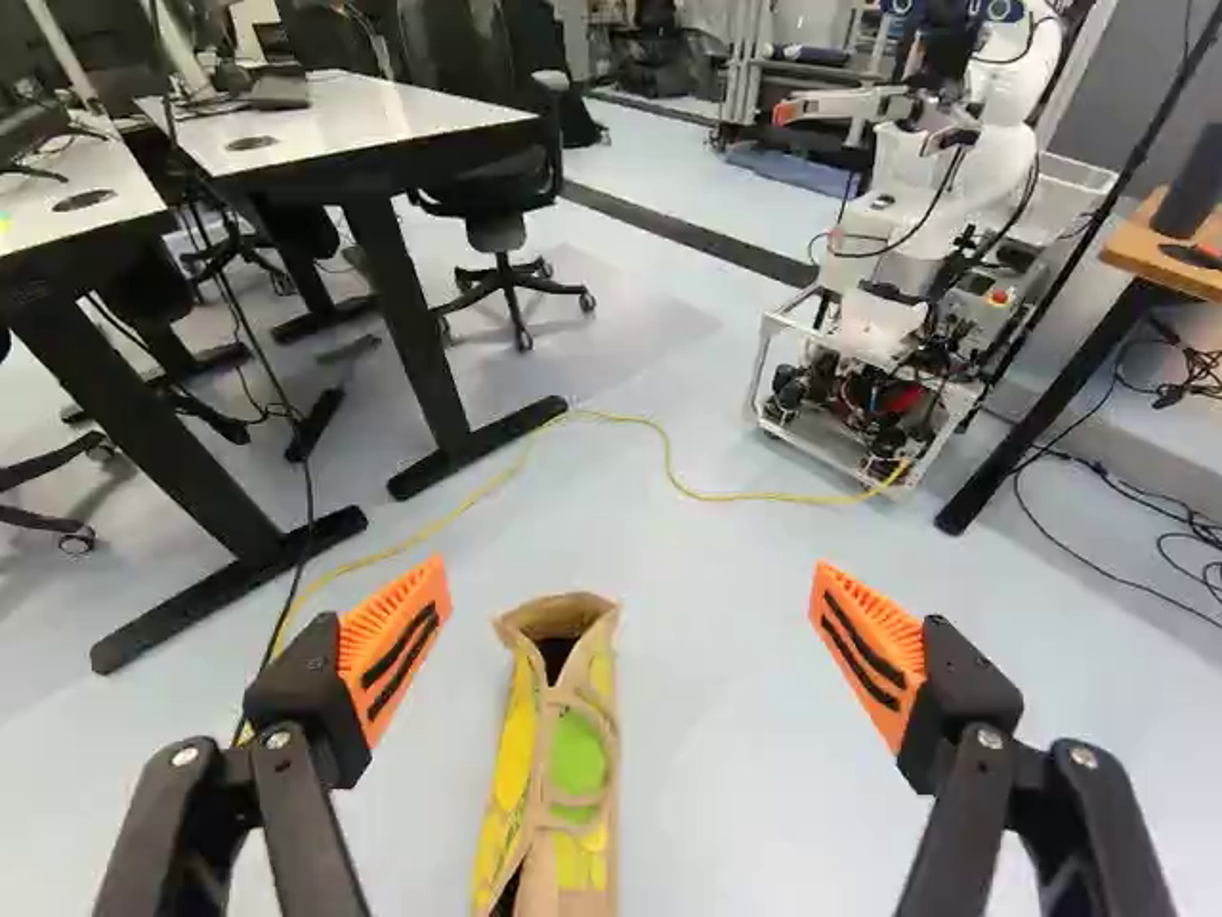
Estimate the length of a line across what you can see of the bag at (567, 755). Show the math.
True size ≈ 20.8 cm
Edge pixels: (497, 755), (617, 756)
Apparent size = √((617 - 497)² + (756 - 755)²) = 120 px
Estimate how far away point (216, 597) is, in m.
1.013
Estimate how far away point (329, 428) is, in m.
1.454
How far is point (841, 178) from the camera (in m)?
3.202
